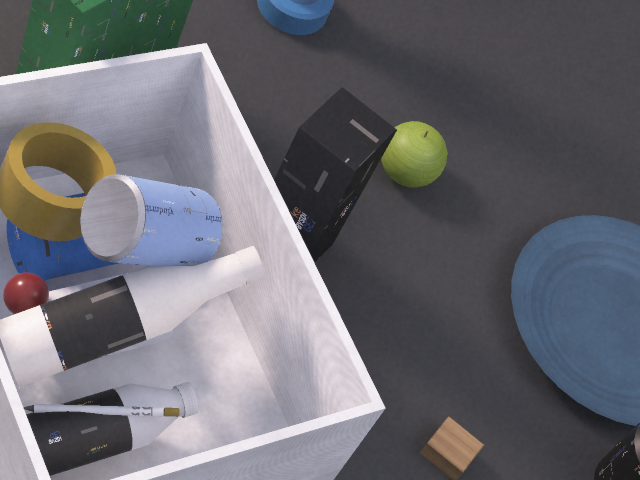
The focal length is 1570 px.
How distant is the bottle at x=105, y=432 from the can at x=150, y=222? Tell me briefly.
approx 19 cm
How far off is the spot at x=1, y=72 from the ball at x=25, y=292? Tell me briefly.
Looks like 33 cm.
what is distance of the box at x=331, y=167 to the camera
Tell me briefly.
Estimated at 143 cm.
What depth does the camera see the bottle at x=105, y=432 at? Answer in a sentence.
It's about 136 cm away.
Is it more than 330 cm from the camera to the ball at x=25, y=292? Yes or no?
No.
